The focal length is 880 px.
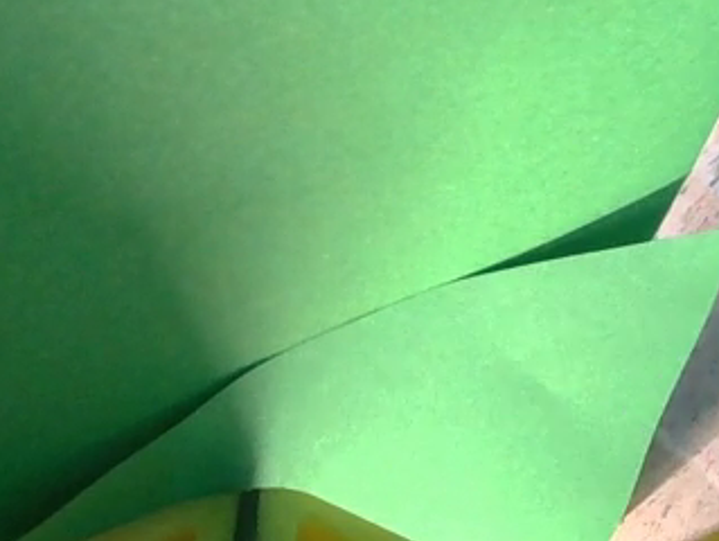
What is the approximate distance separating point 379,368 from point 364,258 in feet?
0.05

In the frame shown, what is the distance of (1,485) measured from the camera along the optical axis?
0.07 m

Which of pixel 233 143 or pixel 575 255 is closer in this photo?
pixel 233 143

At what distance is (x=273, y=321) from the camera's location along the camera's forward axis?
0.263ft

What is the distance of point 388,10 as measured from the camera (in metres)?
0.07

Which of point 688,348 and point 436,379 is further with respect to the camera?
point 688,348

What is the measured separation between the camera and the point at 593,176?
0.11 m

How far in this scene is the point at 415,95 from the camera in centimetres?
7.6

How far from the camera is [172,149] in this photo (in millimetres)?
61

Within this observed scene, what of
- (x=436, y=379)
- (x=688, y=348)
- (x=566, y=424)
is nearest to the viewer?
(x=436, y=379)

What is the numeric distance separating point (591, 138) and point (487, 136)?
0.02 m

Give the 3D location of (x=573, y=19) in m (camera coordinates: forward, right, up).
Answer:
(0.085, 0.020, 0.024)

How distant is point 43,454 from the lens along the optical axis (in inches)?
2.73

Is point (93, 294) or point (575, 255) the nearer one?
point (93, 294)

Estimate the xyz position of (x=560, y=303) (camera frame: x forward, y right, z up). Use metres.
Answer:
(0.114, 0.025, -0.004)

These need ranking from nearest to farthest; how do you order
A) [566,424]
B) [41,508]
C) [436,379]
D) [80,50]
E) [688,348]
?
1. [80,50]
2. [41,508]
3. [436,379]
4. [566,424]
5. [688,348]

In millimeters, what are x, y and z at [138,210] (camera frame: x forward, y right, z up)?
(62, -16, 4)

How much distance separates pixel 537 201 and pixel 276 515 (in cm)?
4.4

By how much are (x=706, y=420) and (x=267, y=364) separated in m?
0.16

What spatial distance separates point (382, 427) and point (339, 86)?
0.05 metres

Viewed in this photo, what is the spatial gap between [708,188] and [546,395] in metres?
0.04

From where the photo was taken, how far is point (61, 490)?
2.89 inches

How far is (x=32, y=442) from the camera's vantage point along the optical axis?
0.222 feet
